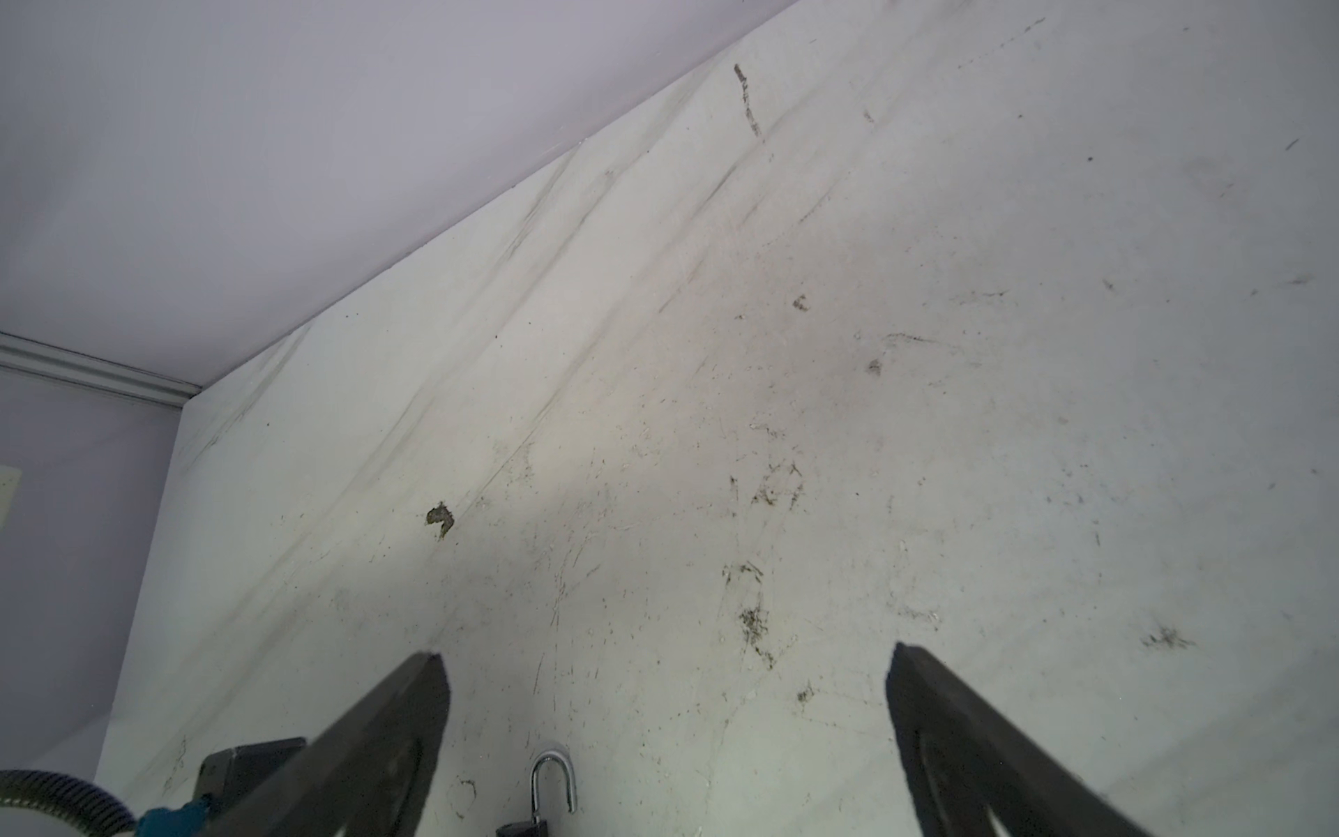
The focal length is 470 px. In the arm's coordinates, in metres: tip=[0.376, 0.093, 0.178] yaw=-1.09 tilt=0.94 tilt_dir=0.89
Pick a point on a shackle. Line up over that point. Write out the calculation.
Shackle: pixel (556, 782)
Going straight down, the gripper lands at: (818, 627)
Offset right in the image ≈ -0.153 m
Offset up in the image ≈ -0.078 m
Image right, in the arm's axes = (cos(yaw), sin(yaw)) = (cos(-1.09), sin(-1.09)) = (0.462, -0.887)
Image up, in the arm's axes = (-sin(yaw), cos(yaw)) = (0.887, 0.462)
Move = offset right × image right + offset up × image up = -0.153 × (0.462, -0.887) + (-0.078) × (0.887, 0.462) = (-0.140, 0.100) m
Goal = tip + move = (0.376, 0.093) + (-0.140, 0.100) = (0.236, 0.193) m
Length of the move = √((-0.140)² + 0.100²) = 0.172 m
Lined up before moving (within 0.02 m)? 0.172 ≥ 0.02, so no
